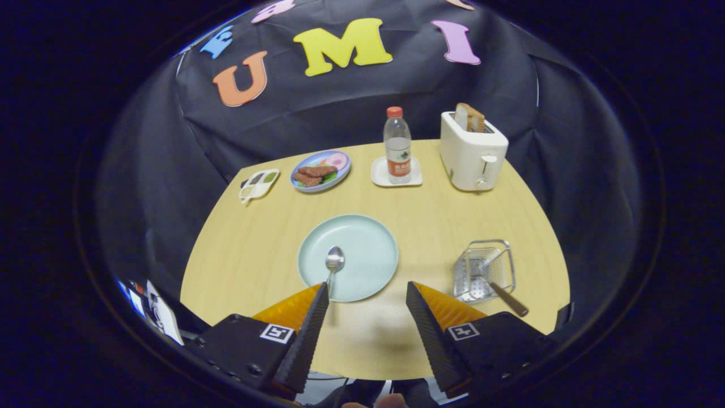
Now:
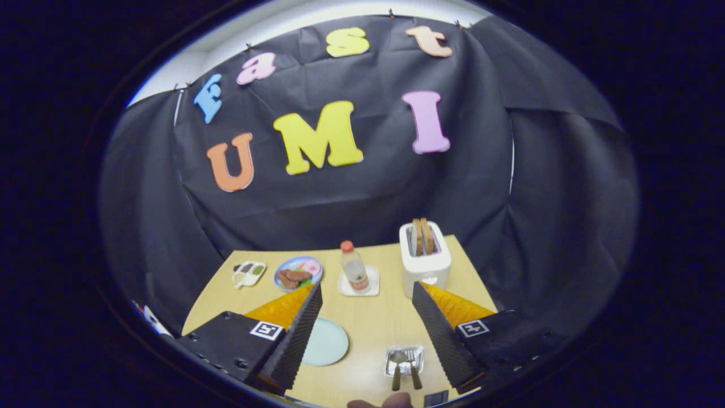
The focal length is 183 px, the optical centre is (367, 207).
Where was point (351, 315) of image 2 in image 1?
[392, 210]
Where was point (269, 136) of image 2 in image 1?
[287, 48]
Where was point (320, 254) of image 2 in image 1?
[345, 148]
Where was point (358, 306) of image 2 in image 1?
[400, 200]
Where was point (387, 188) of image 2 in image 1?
[418, 88]
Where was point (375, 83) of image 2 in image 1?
[403, 9]
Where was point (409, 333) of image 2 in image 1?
[468, 234]
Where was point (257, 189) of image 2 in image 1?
[270, 96]
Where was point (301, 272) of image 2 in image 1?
[323, 167]
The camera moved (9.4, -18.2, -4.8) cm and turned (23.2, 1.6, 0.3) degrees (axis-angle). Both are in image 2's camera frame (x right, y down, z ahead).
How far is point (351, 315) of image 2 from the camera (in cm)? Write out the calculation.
In image 1: (392, 210)
Lens distortion: too large to triangulate
Estimated depth ≈ 43.1 cm
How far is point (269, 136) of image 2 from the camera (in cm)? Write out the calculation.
In image 1: (287, 48)
Lens distortion: too large to triangulate
Estimated depth ≈ 64.8 cm
